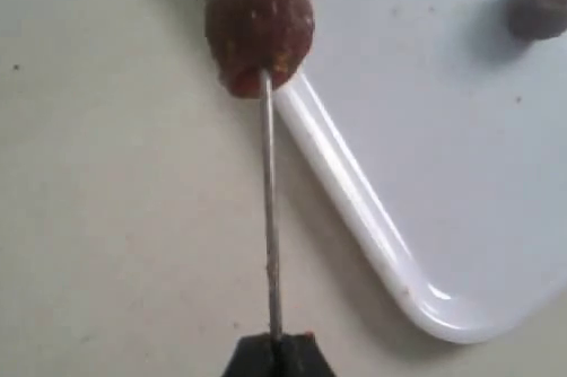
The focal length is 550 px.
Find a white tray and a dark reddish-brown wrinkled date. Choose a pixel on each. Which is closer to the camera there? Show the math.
White tray: pixel (469, 151), depth: about 22.7 cm
Dark reddish-brown wrinkled date: pixel (259, 23), depth: about 10.4 cm
Compare the depths: 10.4 < 22.7
Closer: dark reddish-brown wrinkled date
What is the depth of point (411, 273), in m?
0.21
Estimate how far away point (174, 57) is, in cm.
21.3
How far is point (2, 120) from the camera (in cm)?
20.2
